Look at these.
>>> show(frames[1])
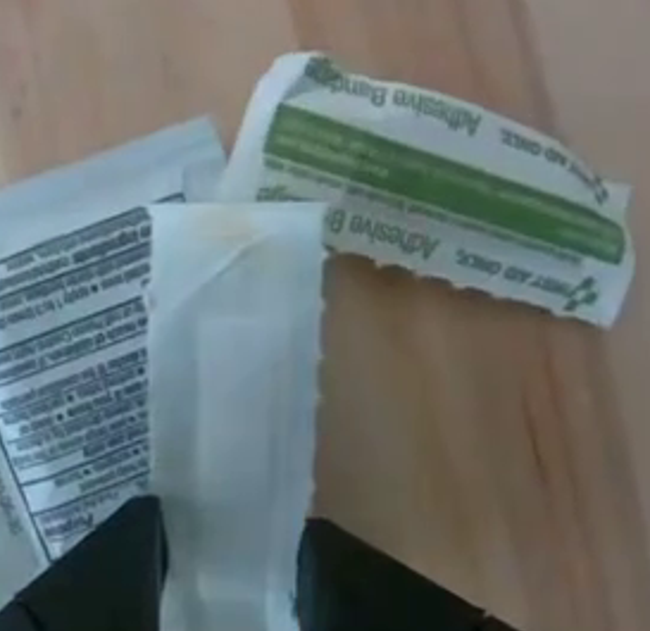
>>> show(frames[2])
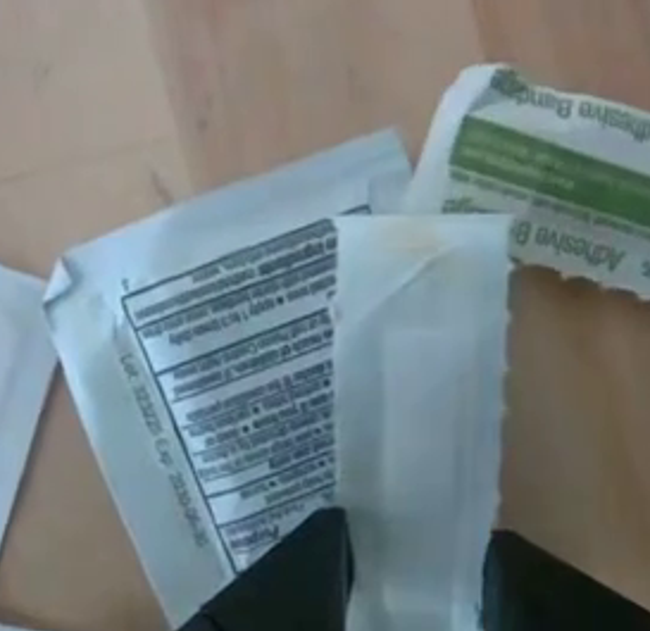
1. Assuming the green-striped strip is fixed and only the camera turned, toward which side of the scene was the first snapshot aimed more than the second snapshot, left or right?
right
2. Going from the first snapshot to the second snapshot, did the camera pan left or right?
left
